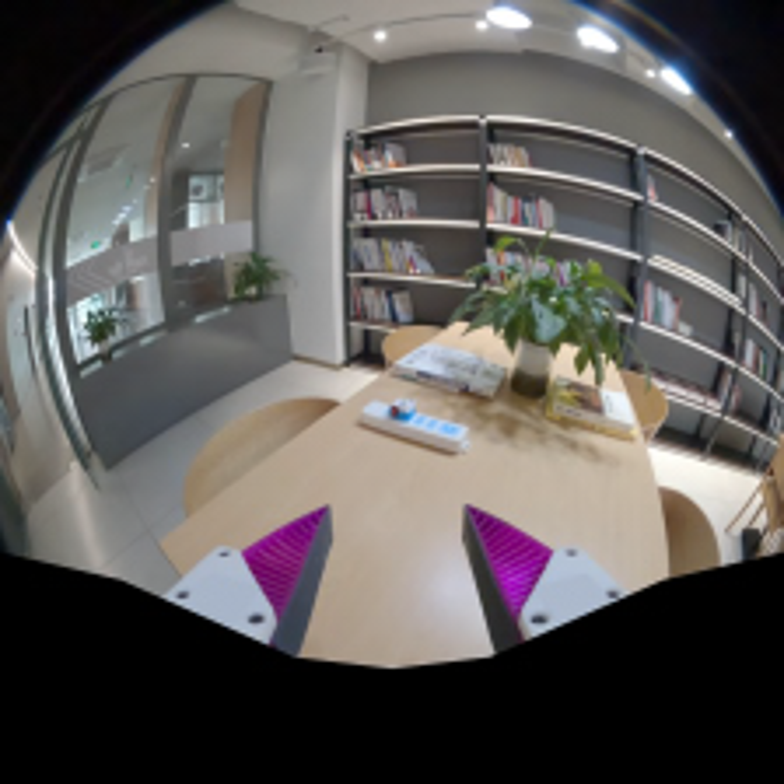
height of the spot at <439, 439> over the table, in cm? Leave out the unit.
2.3
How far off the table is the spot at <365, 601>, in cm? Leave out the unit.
0.0
